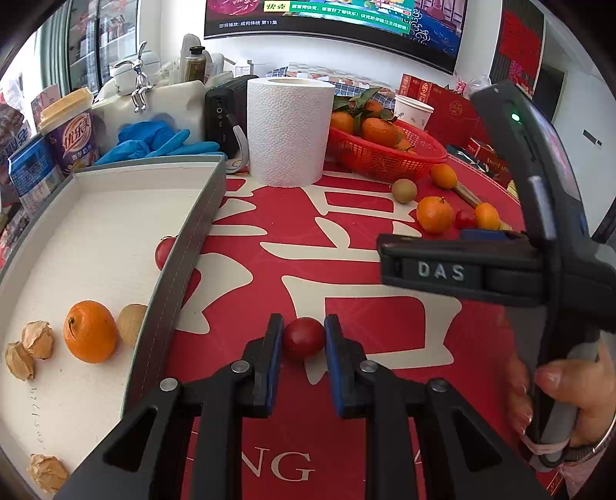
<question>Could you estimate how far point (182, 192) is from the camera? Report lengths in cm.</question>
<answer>19.2 centimeters</answer>
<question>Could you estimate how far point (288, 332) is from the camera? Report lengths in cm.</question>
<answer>10.6 centimeters</answer>
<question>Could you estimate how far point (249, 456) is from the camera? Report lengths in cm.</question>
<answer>8.2 centimeters</answer>
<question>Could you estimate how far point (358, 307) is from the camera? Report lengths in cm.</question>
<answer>14.1 centimeters</answer>
